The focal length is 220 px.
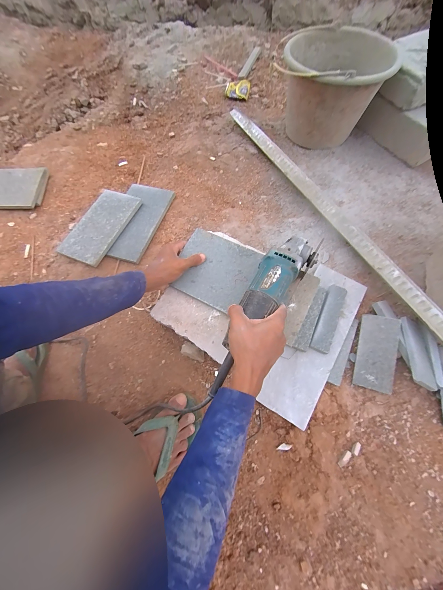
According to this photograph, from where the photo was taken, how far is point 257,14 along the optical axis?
1.486 meters

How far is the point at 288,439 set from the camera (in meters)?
0.434

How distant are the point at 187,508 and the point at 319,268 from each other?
495 millimetres

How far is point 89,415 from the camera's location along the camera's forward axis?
1.515ft

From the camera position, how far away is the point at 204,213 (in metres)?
0.657

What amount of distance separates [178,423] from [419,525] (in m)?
0.462

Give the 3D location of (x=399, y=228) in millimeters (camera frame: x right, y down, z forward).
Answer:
(469, -176, 586)

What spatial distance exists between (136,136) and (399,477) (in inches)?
48.43

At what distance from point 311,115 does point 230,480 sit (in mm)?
830

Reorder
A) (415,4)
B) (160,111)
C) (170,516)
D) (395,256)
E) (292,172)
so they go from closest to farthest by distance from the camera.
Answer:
(170,516), (395,256), (292,172), (160,111), (415,4)

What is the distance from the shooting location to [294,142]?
71.8 centimetres

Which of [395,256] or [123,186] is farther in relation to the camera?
[123,186]

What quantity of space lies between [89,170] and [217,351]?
78.1 cm

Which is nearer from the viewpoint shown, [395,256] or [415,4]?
[395,256]

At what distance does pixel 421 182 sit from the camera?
644mm

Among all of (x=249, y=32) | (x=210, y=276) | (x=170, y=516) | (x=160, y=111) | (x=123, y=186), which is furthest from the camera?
(x=249, y=32)

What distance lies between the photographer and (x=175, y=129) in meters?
0.847

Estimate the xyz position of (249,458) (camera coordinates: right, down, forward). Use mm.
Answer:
(55, 318, 433)

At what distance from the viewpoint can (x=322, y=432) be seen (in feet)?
1.441

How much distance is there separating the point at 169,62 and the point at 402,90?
0.995m

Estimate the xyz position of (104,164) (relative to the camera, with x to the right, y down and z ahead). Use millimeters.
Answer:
(-415, -464, 792)

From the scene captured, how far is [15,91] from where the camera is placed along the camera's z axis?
3.903ft

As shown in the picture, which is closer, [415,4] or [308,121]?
[308,121]
